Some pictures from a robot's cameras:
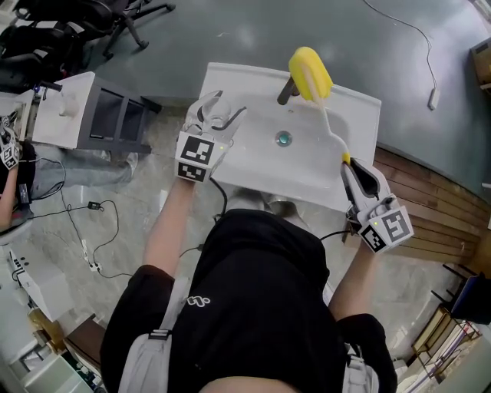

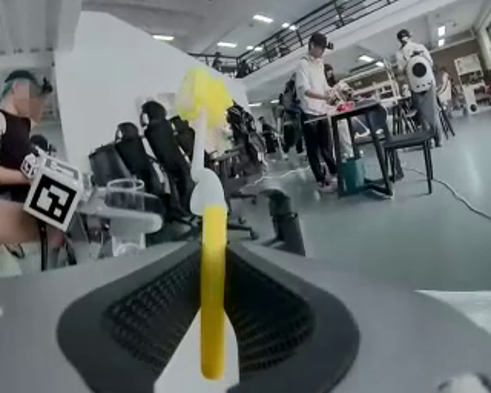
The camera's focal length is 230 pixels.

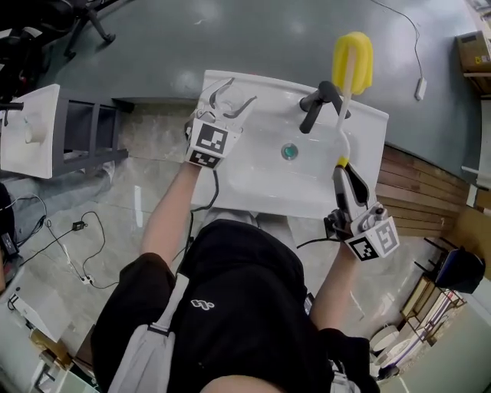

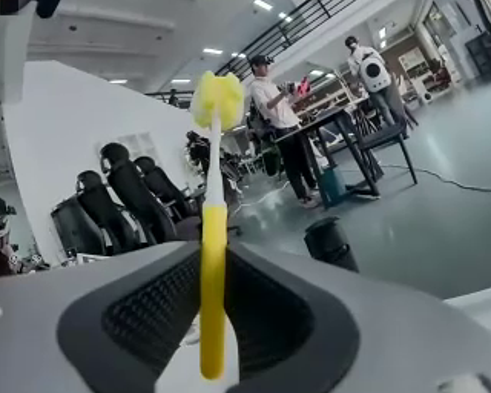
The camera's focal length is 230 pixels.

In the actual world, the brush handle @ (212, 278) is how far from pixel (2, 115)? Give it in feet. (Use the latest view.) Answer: 12.1 ft
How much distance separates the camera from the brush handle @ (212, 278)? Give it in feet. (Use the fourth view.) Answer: 0.4 ft
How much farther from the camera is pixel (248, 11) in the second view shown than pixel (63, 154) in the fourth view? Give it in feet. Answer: 11.3 ft
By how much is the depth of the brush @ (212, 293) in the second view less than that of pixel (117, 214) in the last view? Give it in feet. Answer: 5.1 ft
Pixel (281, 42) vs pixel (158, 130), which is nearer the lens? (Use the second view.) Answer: pixel (158, 130)
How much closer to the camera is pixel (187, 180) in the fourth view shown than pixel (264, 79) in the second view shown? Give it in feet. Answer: 7.1 ft
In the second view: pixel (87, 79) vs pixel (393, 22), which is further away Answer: pixel (393, 22)
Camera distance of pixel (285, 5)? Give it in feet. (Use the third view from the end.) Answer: 19.8 ft
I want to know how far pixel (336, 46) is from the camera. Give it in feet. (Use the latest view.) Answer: 15.8 ft
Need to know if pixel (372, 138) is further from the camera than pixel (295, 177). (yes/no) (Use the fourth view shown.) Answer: no
